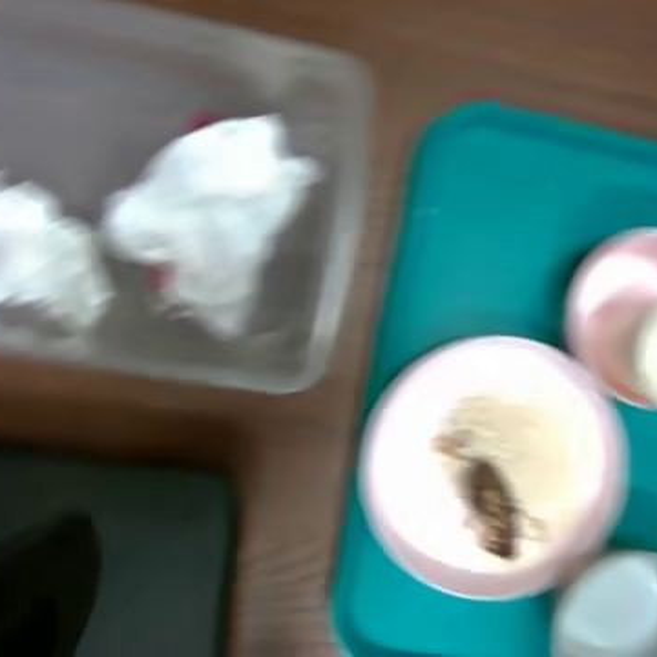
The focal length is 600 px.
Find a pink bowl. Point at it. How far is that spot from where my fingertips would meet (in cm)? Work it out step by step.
Where the fingertips would meet: at (379, 540), depth ≈ 9.5 cm
Pink bowl: at (479, 365), depth ≈ 42.2 cm
Forward = object depth − fingertip depth = 42.2 − 9.5 = 32.7 cm
Right of the fingertips ≈ 6.7 cm
Down from the fingertips ≈ -0.9 cm
Distance = √(forward² + right² + down²) = √(32.7² + 6.7² + (-0.9)²) = 33.4 cm
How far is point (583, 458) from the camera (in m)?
0.433
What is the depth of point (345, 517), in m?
0.426
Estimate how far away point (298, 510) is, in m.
0.424
